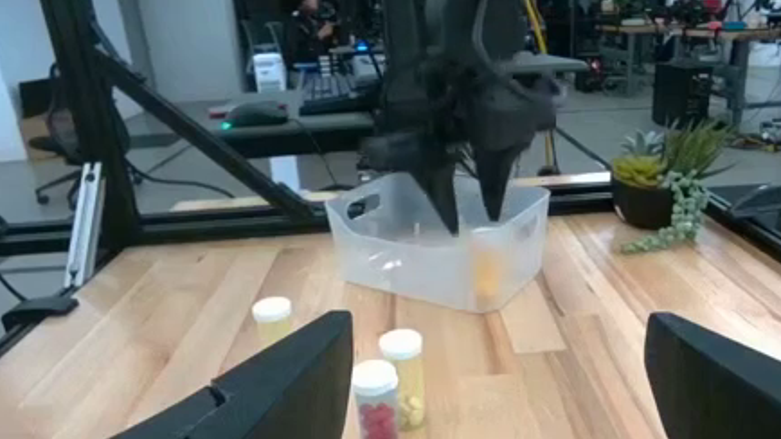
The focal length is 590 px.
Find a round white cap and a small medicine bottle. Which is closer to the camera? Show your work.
Round white cap: pixel (272, 308), depth ≈ 42.1 cm
Small medicine bottle: pixel (402, 344), depth ≈ 37.2 cm
Comparison: 37.2 < 42.1
Closer: small medicine bottle
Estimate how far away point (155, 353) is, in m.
0.485
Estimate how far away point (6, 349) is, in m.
0.503
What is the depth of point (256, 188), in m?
0.719
